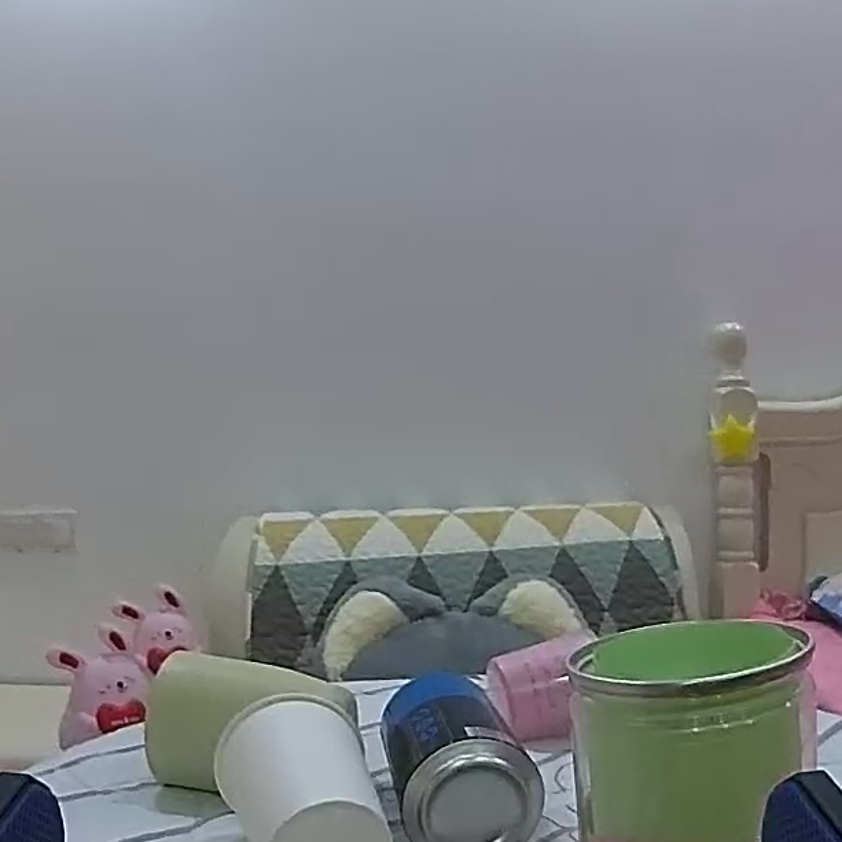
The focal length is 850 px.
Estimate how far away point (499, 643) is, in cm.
112.4
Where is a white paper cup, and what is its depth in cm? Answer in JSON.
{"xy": [291, 772], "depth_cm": 33.7}
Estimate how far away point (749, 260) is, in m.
1.375
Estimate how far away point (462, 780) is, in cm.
35.7
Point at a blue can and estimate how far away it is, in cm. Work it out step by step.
Position in the image: (467, 784)
Edge pixels: (394, 784), (526, 751)
Size in the image = √((526 − 394)² + (784 − 751)²) = 136 px
Actual size ≈ 6.0 cm
Depth = focal length × actual size / size in the image = 850 × 6.0 / 136 = 37.5 cm
